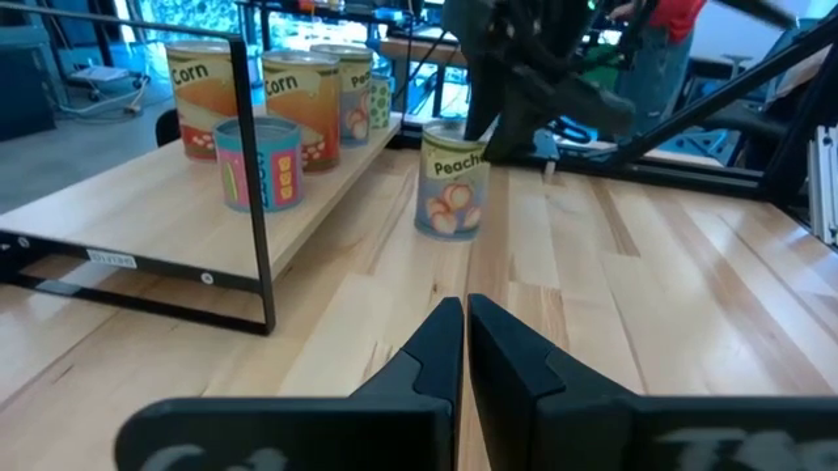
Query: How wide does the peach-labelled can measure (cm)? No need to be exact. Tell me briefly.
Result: It measures about 6 cm.
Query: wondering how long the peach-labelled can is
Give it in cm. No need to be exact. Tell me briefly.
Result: Roughly 11 cm at its longest.
